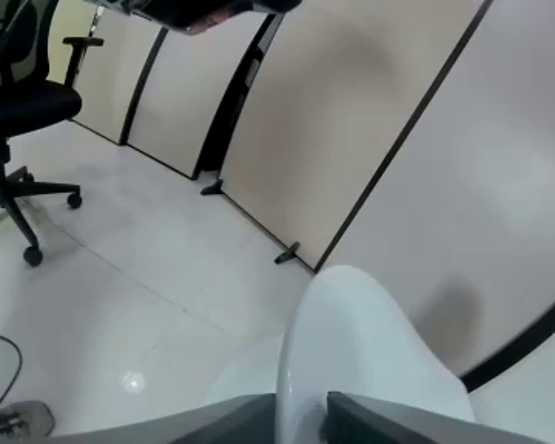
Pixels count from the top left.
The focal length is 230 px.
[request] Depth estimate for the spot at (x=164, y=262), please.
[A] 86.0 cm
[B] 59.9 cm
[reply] A
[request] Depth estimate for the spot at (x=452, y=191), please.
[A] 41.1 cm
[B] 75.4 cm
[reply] B
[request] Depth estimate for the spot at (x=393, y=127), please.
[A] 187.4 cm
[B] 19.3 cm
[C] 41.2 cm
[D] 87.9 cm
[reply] D
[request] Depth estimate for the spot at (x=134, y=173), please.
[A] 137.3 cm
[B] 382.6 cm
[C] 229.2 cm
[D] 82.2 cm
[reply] A
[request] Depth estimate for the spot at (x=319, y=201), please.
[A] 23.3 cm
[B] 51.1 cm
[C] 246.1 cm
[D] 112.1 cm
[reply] D
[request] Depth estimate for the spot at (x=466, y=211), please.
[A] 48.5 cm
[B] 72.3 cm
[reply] B
